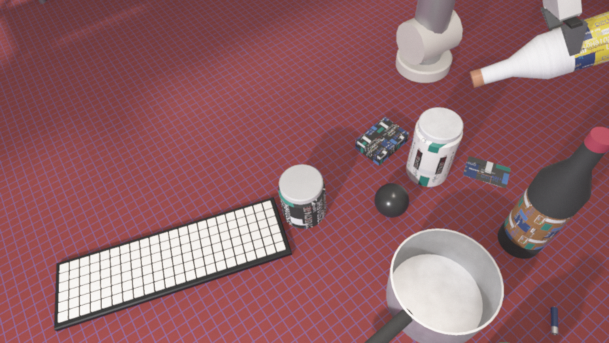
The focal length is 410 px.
**Find the depth of the jar seen at (433, 146).
A. 35.1 centimetres
B. 74.2 centimetres**
B. 74.2 centimetres

**Tell me the distance from the camera to the ball seen at (391, 200).
A. 39.3 centimetres
B. 76.8 centimetres
C. 150.0 centimetres
D. 20.1 centimetres**
B. 76.8 centimetres

**Is the card seen at (486, 171) nearer to the point the photo was taken from than the pot seen at (440, 288)?
A. No
B. Yes**
A. No

**Which has more distance from the camera: point (183, 15) or point (397, 206)?
A. point (397, 206)
B. point (183, 15)**
B. point (183, 15)

**Which of these two is further from the camera: point (489, 308), point (363, 239)?
A. point (489, 308)
B. point (363, 239)**
B. point (363, 239)

**From where this photo was taken, how far away is point (202, 203)?
A. 50.6 centimetres
B. 147.2 centimetres
C. 250.9 centimetres
D. 86.3 centimetres**
D. 86.3 centimetres

**What is the depth value of point (388, 209)?
A. 305.7 centimetres
B. 77.3 centimetres
C. 38.9 centimetres
D. 153.7 centimetres**
B. 77.3 centimetres

